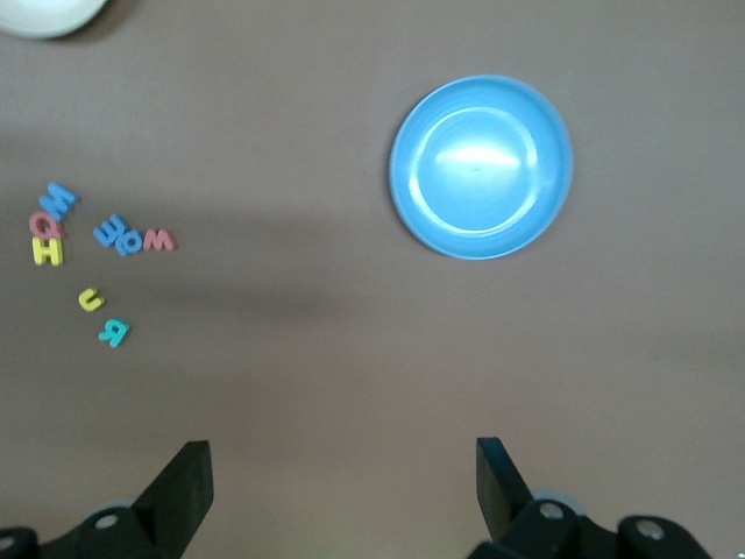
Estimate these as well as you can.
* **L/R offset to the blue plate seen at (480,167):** 13.4 cm to the right.
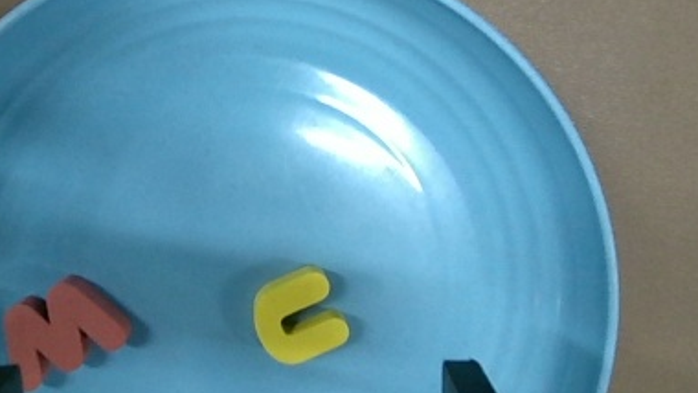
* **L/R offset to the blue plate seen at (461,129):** 6.2 cm to the right.
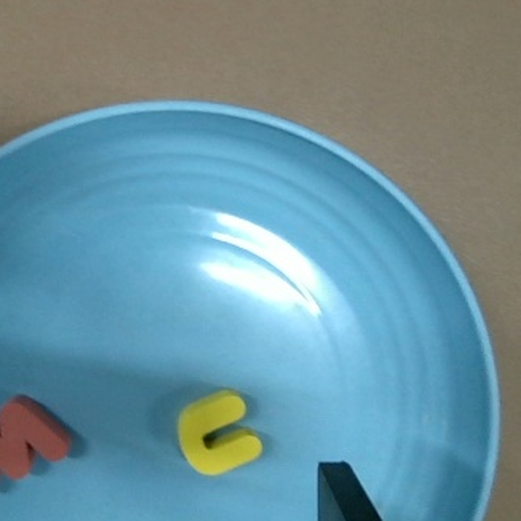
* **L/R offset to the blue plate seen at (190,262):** 1.6 cm to the right.
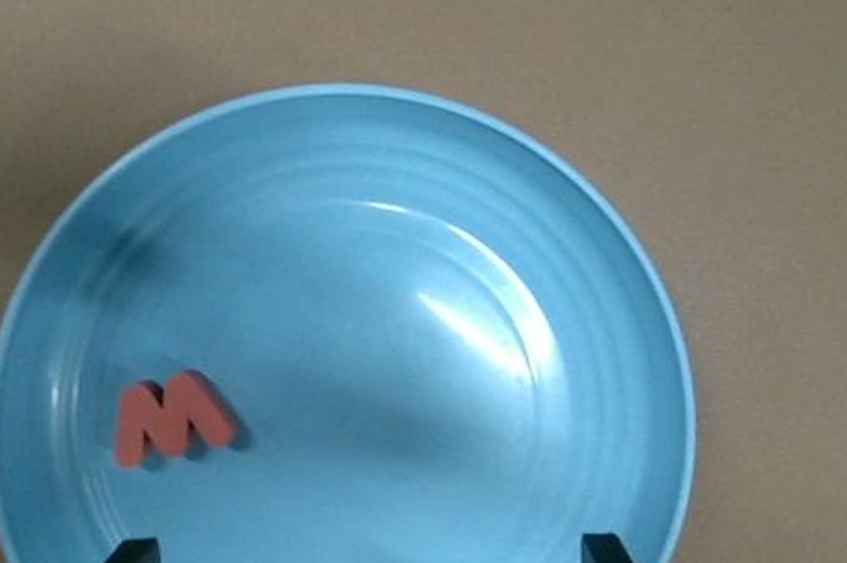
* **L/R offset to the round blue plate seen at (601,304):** 6.5 cm to the right.
